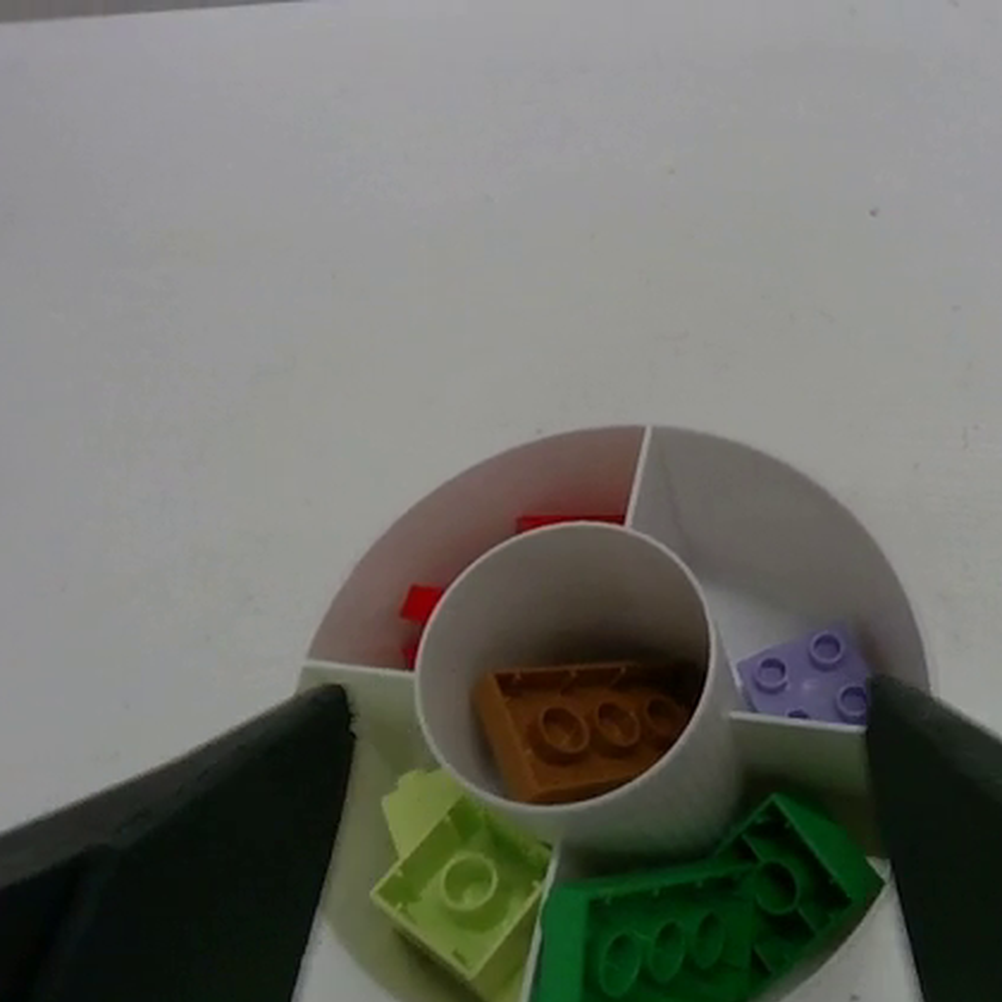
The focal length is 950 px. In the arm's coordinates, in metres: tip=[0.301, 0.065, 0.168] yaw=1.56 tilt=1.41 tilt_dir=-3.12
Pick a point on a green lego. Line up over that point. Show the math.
Green lego: pixel (645, 953)
Going straight down, the gripper lands at: (658, 786)
Gap right in the picture ~ -0.009 m
Gap up in the picture ~ -0.027 m
Picture right, in the arm's axes = (cos(yaw), sin(yaw)) = (cos(1.56), sin(1.56)) = (0.011, 1.000)
Picture up, in the arm's axes = (-sin(yaw), cos(yaw)) = (-1.000, 0.011)
Move = gap right * picture right + gap up * picture up = -0.009 * (0.011, 1.000) + (-0.027) * (-1.000, 0.011) = (0.027, -0.009) m
Goal = tip + move = (0.301, 0.065) + (0.027, -0.009) = (0.328, 0.056) m
Distance to move = sqrt(0.027**2 + (-0.009)**2) = 0.028 m
Lined up before the move (within 0.02 m)? 0.028 >= 0.02, so no
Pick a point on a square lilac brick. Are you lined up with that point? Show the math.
Square lilac brick: pixel (809, 678)
Going straight down, the gripper lands at: (658, 786)
Gap right in the picture ~ 0.032 m
Gap up in the picture ~ 0.044 m
Picture right, in the arm's axes = (cos(yaw), sin(yaw)) = (cos(1.56), sin(1.56)) = (0.011, 1.000)
Picture up, in the arm's axes = (-sin(yaw), cos(yaw)) = (-1.000, 0.011)
Move = gap right * picture right + gap up * picture up = 0.032 * (0.011, 1.000) + 0.044 * (-1.000, 0.011) = (-0.044, 0.032) m
Goal = tip + move = (0.301, 0.065) + (-0.044, 0.032) = (0.257, 0.097) m
Distance to move = sqrt((-0.044)**2 + 0.032**2) = 0.054 m
Lined up (within 0.02 m)? 0.054 >= 0.02, so no
